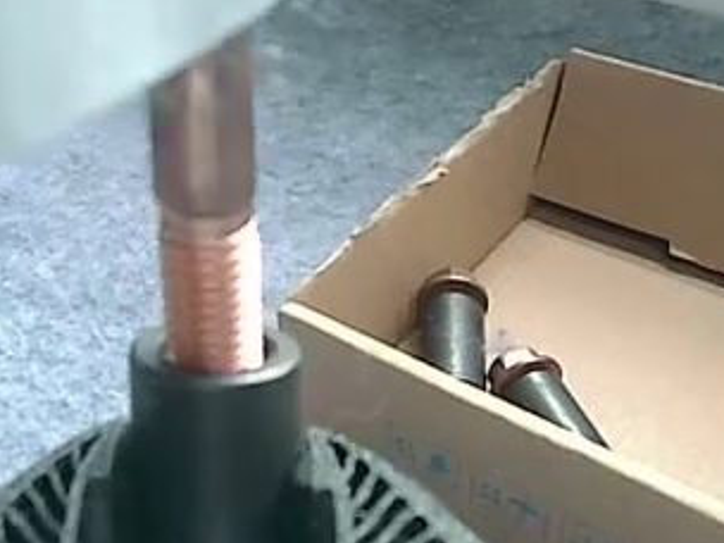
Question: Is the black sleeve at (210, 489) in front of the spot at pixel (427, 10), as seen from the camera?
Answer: yes

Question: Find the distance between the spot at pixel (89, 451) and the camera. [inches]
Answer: 4.6 in

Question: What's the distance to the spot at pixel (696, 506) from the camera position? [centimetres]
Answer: 20.8 cm

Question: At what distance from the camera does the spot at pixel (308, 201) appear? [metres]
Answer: 0.376 m

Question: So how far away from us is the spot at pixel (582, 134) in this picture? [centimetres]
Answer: 34.4 cm

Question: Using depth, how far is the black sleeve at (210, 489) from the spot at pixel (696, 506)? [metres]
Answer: 0.126 m

